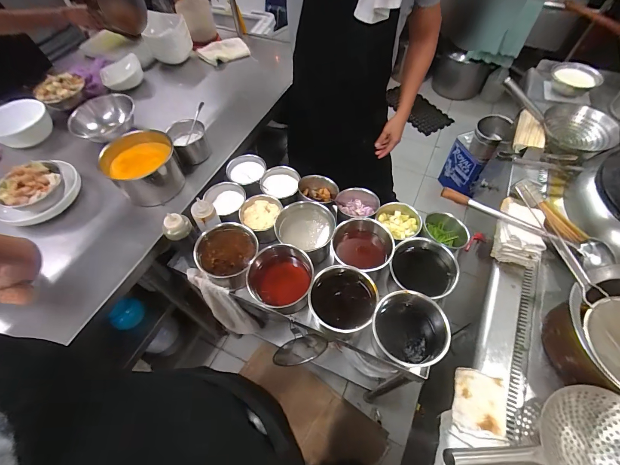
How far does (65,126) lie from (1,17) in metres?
0.358

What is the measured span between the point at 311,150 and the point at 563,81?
3.504 ft

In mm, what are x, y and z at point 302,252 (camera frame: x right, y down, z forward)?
(-20, 48, 744)

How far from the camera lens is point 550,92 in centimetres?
116.8

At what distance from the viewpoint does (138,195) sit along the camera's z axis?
2.847ft

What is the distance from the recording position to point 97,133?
99.8 centimetres

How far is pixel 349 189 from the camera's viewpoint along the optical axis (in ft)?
2.907

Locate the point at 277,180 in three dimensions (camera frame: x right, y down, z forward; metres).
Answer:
(-0.100, -0.157, 0.931)

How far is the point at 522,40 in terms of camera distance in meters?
1.673

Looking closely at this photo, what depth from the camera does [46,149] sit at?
1.014 metres

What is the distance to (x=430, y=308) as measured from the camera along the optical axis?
702 mm

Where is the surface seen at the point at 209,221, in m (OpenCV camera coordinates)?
(-0.257, -0.029, 0.782)

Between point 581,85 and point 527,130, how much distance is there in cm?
27.9

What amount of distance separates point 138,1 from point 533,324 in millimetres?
1676

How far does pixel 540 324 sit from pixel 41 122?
1.611 metres

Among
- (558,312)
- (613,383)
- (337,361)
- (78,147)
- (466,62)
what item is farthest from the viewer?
(466,62)

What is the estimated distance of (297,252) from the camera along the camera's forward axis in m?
0.759

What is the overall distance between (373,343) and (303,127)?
117.1 cm

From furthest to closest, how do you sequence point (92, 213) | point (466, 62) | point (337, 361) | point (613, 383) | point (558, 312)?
point (466, 62)
point (337, 361)
point (92, 213)
point (558, 312)
point (613, 383)

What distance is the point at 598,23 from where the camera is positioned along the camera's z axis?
151.3 centimetres

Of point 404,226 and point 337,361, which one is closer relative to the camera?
point 404,226

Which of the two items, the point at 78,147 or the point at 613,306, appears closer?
the point at 613,306

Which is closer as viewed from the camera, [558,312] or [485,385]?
[485,385]
